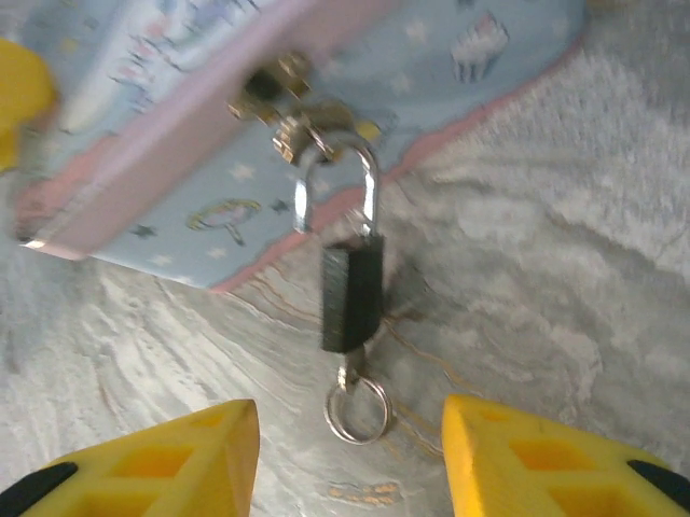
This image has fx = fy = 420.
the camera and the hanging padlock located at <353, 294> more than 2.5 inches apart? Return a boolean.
True
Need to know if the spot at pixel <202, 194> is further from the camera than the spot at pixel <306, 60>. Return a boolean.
True
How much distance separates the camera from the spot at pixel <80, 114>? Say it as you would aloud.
Five inches
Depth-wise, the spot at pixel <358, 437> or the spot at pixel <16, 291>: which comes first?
The spot at pixel <358, 437>
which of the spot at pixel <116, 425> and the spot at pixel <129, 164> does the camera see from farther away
The spot at pixel <116, 425>
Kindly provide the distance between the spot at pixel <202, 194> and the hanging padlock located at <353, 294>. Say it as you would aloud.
Two inches
